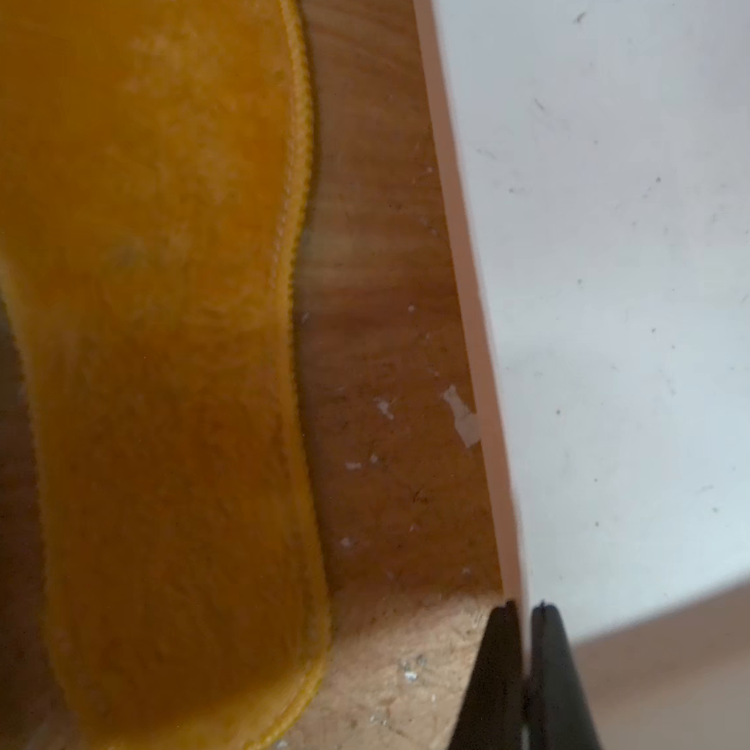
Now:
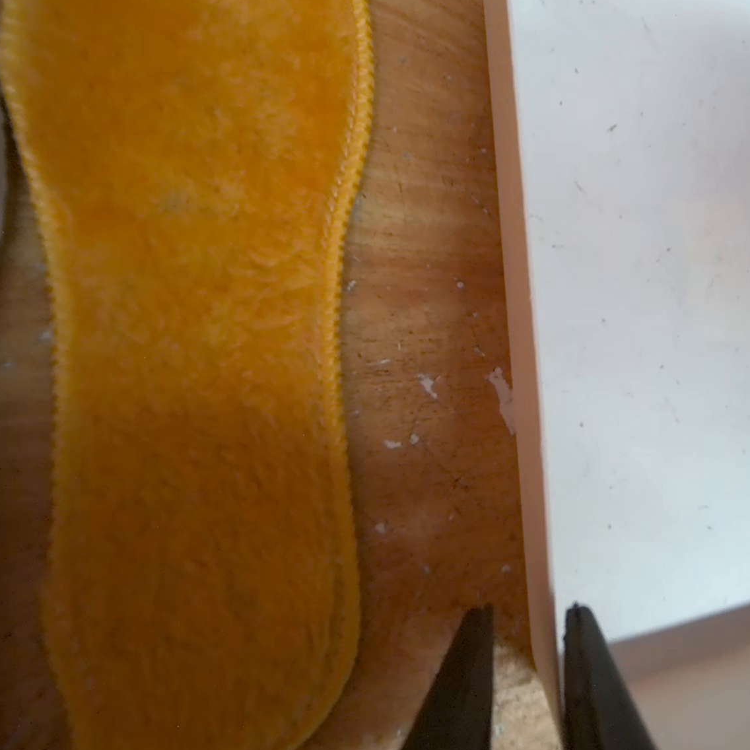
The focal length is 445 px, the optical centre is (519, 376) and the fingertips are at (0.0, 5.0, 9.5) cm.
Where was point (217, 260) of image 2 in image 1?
[170, 310]
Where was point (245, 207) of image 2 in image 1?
[193, 256]
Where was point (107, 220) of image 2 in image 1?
[63, 282]
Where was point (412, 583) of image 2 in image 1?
[378, 590]
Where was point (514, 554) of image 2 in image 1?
[473, 557]
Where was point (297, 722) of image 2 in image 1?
[278, 716]
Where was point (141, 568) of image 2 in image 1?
[129, 595]
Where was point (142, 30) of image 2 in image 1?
[81, 91]
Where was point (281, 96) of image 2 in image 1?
[220, 140]
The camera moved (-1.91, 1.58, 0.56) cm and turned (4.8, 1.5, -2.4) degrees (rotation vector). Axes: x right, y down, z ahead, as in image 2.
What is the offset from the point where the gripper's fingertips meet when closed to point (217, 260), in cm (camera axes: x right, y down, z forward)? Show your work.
In image 1: (170, 310)
Lens distortion: small
Without the rotation = (170, 310) rotated by (-4.8, -1.5, 2.4) degrees = (157, 332)
Parallax in y = 332 − 260 = 72 px
Pixels from centre = 332 − 376 = -44 px
Depth = (focal length × move down − pixels from centre × move ahead) / parallax = (445 × 1.58 − (-44) × 0.56) / 72 = (703.1 − (-24.64)) / 72 = 727.74 / 72 = 10.1 cm
Right of the camera = (x − centre x) × depth / focal length = (217 − 519) × 10.1 / 445 = -6.9 cm
Down from the camera = (y − centre y) × depth / focal length = (260 − 376) × 10.1 / 445 = -2.6 cm
Offset = (right, down, depth) − fingertips = (-6.9, -2.6, 10.1) − (0.0, 5.0, 9.5) = (-6.9, -7.6, 0.6) cm
Is that point where the fingertips would close? no
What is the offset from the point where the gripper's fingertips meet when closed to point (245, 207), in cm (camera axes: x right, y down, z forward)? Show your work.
In image 1: (193, 256)
Lens distortion: small
Without the rotation = (193, 256) rotated by (-4.8, -1.5, 2.4) degrees = (186, 280)
Parallax in y = 280 − 207 = 73 px
Pixels from centre = 280 − 376 = -96 px
Depth = (focal length × move down − pixels from centre × move ahead) / parallax = (445 × 1.58 − (-96) × 0.56) / 73 = (703.1 − (-53.76)) / 73 = 756.86 / 73 = 10.4 cm
Right of the camera ≈ -6.5 cm
Down from the camera ≈ -3.7 cm
Offset = (right, down, depth) − fingertips = (-6.5, -3.7, 10.4) − (0.0, 5.0, 9.5) = (-6.5, -8.7, 0.9) cm
Is that point where the fingertips would close? no
